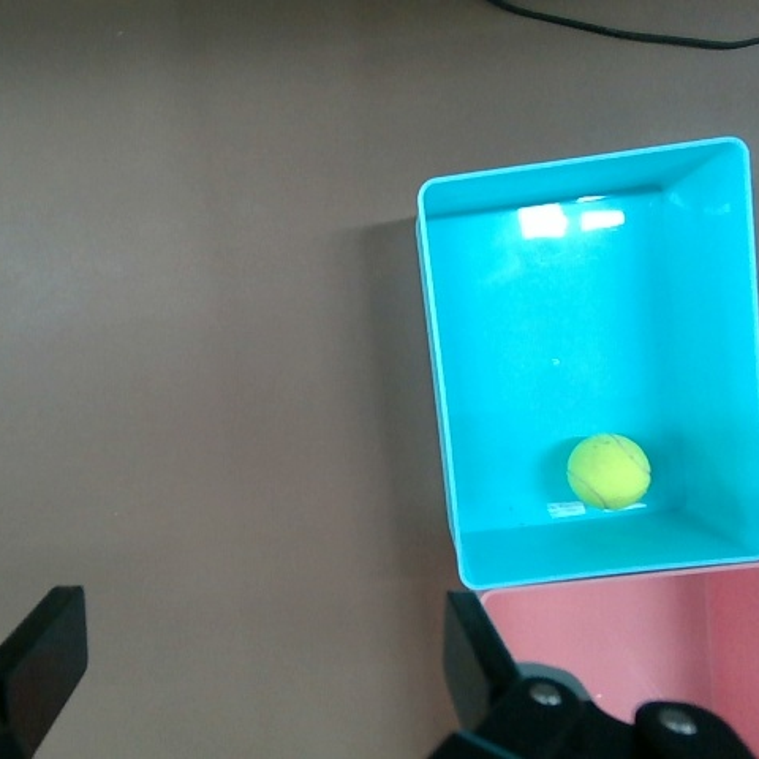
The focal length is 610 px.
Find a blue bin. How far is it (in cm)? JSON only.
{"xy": [589, 283], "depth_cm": 55.6}
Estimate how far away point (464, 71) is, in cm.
54.6
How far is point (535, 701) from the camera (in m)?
0.102
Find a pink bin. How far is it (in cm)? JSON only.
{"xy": [698, 636], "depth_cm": 57.5}
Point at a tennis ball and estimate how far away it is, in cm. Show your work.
Pixel: (607, 465)
Endpoints: (609, 434), (609, 508)
Apparent span = 508 - 434 = 74 px
True span ≈ 6.3 cm
Depth = focal length * true span / apparent span = 610 * 6.3 / 74 = 51.9 cm
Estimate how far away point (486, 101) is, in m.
0.547
